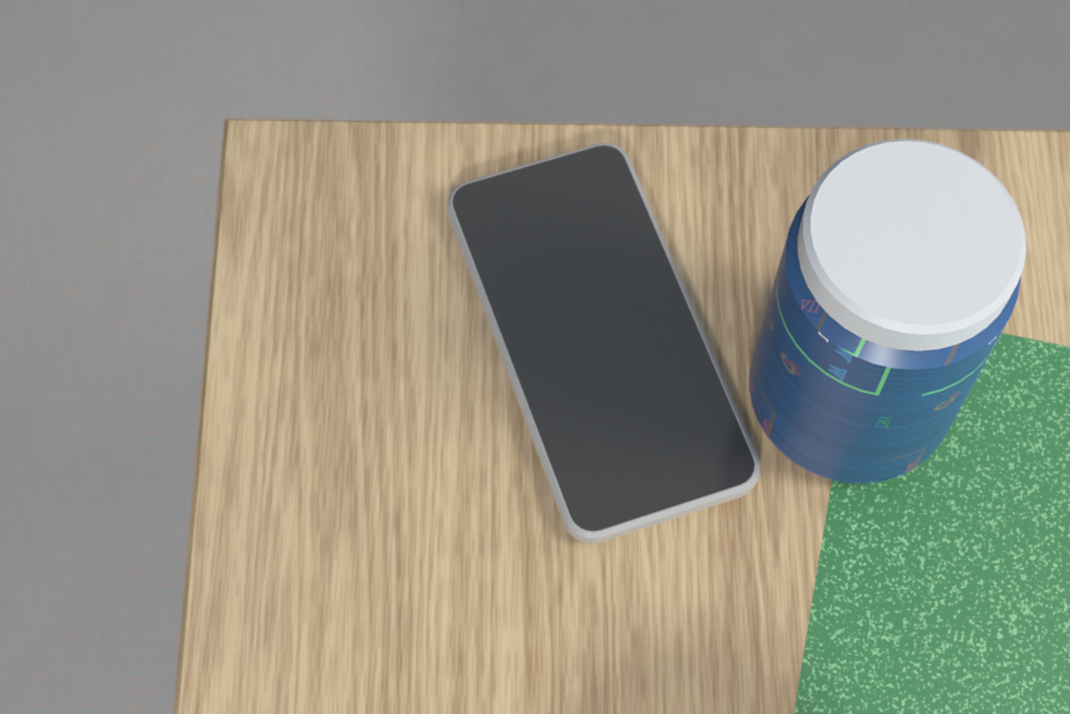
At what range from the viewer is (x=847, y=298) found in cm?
56.2

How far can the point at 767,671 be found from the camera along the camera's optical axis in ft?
2.082

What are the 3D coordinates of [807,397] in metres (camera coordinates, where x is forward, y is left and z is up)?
(0.616, -0.088, -0.013)

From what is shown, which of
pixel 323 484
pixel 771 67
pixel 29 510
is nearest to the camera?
pixel 323 484

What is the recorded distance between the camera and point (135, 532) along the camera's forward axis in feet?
4.442

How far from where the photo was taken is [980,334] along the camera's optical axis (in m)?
0.576

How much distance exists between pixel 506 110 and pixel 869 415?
938 mm

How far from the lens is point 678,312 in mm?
682

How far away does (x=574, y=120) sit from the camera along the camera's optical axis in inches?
59.41

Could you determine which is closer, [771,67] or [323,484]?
[323,484]

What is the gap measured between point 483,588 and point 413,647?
1.22 inches

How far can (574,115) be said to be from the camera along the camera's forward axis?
1511mm

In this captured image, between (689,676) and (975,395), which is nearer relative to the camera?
(689,676)

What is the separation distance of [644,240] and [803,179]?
2.71 inches

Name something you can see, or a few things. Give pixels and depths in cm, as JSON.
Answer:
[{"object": "phone", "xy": [601, 344], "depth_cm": 67.6}]

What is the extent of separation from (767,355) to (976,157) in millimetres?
147

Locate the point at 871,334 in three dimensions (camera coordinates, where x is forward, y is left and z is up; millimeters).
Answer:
(566, -99, 7)

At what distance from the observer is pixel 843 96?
1524mm
